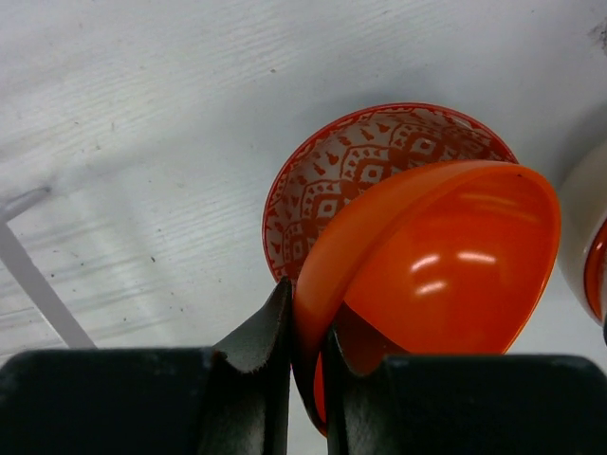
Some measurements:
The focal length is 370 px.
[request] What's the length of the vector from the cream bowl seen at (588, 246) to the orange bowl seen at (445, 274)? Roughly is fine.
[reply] 0.06 metres
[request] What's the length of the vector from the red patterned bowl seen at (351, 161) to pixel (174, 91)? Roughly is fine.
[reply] 0.10 metres
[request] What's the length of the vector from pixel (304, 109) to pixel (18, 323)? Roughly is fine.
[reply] 0.26 metres
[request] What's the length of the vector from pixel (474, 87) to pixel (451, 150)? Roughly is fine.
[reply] 0.05 metres
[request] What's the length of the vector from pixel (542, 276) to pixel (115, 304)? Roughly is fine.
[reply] 0.26 metres
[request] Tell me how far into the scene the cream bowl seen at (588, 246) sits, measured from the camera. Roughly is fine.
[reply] 0.16 metres
